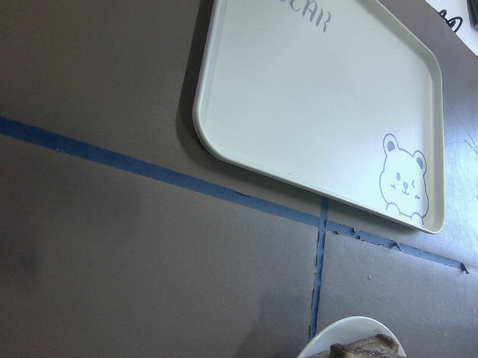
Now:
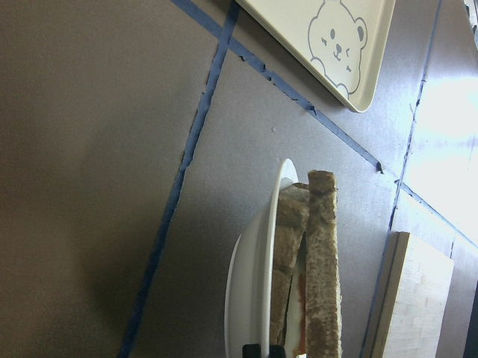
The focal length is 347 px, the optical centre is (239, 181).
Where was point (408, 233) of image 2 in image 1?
out of view
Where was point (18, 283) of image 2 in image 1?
out of view
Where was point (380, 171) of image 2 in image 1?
[465, 271]
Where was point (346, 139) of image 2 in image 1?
[429, 256]
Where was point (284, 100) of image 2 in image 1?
[372, 248]
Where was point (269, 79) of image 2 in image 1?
[359, 238]
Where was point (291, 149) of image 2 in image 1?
[386, 286]
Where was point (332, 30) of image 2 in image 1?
[397, 173]
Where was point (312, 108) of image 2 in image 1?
[395, 244]
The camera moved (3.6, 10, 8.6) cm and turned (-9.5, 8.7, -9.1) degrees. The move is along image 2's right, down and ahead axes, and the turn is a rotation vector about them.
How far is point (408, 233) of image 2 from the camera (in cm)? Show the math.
Match in image 1: out of view, so can't triangulate
Depth ≈ 55.2 cm
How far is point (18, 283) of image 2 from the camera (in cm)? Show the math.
Match in image 1: out of view, so can't triangulate
Depth ≈ 17.8 cm
